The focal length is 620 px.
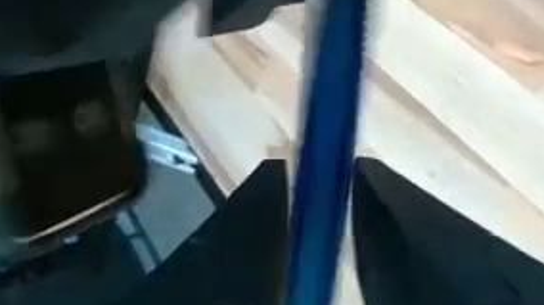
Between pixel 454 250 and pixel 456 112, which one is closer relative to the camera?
pixel 454 250

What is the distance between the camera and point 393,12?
1.127 ft

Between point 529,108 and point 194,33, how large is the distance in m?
0.310

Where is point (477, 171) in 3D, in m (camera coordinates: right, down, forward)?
(0.104, 0.009, 0.319)

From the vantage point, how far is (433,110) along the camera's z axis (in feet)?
1.096

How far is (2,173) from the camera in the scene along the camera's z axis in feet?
0.423

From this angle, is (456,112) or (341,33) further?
(456,112)

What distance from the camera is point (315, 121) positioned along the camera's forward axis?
0.097 meters

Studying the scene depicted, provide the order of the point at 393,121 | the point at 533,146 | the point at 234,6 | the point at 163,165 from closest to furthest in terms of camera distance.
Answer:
the point at 234,6 → the point at 533,146 → the point at 393,121 → the point at 163,165

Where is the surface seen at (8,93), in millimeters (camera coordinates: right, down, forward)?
(-55, -12, 129)

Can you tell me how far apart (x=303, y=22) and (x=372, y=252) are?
330 mm

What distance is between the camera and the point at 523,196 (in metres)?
0.300

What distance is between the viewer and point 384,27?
35.1 centimetres

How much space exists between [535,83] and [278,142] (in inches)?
8.12

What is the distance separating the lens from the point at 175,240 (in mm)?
616

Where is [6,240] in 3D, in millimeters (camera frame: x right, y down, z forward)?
(-54, 18, 129)

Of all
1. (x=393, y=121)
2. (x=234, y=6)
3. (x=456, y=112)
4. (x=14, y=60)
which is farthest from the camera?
(x=393, y=121)

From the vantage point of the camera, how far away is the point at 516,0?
0.932 ft

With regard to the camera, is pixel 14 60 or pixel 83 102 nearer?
pixel 14 60

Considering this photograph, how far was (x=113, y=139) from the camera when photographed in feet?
0.502

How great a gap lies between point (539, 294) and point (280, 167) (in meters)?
0.050

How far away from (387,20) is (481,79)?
0.069 metres

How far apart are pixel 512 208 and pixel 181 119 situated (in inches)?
13.10
